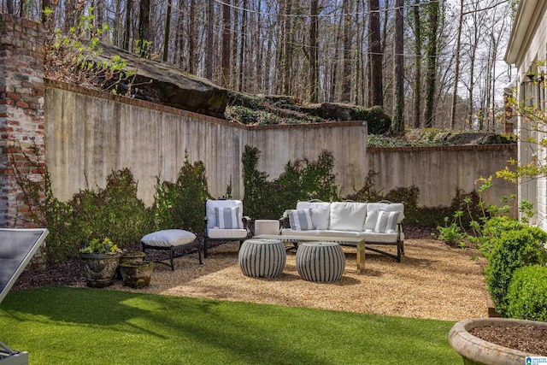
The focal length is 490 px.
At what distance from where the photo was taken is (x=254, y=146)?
10.9 meters

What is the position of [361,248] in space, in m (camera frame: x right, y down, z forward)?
(1.13, 0.84, 6.24)

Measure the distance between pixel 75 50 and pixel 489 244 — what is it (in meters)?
6.45

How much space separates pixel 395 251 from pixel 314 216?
56.3 inches

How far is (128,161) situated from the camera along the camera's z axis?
23.8 ft

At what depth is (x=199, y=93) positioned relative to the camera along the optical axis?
10.1m

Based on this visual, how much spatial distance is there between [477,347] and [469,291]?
3240 millimetres

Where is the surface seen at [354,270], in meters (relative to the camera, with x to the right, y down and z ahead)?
(1.06, 1.15, 6.40)

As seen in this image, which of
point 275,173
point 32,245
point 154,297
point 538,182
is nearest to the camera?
point 32,245

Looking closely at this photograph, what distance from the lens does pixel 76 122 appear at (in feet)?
20.6

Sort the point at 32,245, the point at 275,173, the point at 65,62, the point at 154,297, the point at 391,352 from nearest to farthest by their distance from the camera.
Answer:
the point at 32,245 < the point at 391,352 < the point at 154,297 < the point at 65,62 < the point at 275,173

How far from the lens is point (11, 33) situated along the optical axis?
5.30 m

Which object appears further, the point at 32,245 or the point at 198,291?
the point at 198,291

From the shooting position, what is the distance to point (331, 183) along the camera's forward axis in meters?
10.4

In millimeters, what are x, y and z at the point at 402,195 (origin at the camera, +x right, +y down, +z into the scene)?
(2681, 267, 10172)

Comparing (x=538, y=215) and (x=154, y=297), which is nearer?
(x=154, y=297)

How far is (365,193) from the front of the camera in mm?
10289

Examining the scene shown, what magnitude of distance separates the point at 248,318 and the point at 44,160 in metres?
3.25

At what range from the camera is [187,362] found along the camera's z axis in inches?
123

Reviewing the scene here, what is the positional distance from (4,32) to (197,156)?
4193mm

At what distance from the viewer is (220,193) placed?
9.82m

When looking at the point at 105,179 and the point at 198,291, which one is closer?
the point at 198,291

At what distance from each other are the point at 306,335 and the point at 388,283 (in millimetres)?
2216
